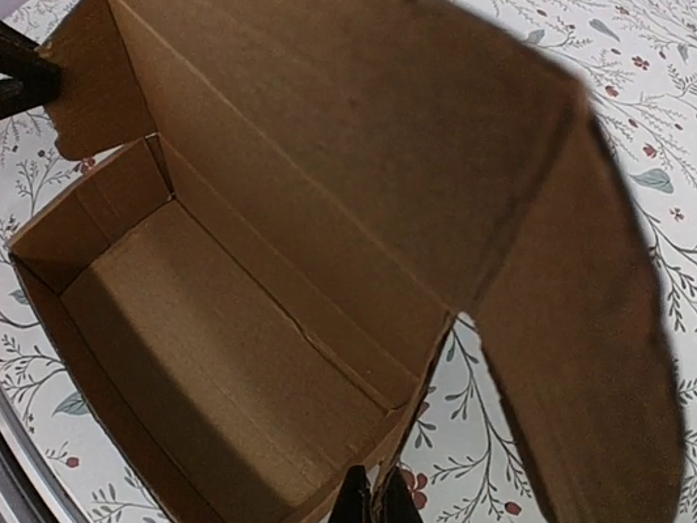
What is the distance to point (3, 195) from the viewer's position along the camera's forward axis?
258 millimetres

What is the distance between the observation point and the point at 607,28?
0.301 metres

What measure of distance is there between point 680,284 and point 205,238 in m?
0.267

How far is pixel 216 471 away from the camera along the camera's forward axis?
0.596 feet

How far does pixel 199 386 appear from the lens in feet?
0.647

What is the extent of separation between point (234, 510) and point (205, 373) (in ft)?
0.215

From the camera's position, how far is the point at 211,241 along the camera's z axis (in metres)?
0.225

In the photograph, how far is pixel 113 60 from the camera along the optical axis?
0.480 ft

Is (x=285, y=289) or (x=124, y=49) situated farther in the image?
(x=285, y=289)

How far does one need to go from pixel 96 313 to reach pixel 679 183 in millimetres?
362

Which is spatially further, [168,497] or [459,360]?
[459,360]

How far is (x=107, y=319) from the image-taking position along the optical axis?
0.211m

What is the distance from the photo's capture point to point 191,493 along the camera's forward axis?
0.565 ft

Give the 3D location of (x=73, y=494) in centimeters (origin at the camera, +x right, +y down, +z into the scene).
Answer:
(-14.2, 11.9, 17.8)

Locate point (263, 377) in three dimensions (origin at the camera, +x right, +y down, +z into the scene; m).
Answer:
(-0.039, 0.053, 0.198)

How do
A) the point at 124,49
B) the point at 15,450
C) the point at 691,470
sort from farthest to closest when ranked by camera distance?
the point at 15,450
the point at 691,470
the point at 124,49

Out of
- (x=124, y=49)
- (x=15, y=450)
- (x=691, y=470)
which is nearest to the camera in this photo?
(x=124, y=49)

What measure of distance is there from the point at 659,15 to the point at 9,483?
0.630 meters

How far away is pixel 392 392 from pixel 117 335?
0.142 meters

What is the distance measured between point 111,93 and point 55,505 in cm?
20.5

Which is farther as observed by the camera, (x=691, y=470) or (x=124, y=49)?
(x=691, y=470)

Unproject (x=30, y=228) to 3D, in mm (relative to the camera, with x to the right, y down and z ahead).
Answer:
(-160, -16, 185)

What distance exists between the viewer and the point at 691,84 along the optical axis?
274 mm
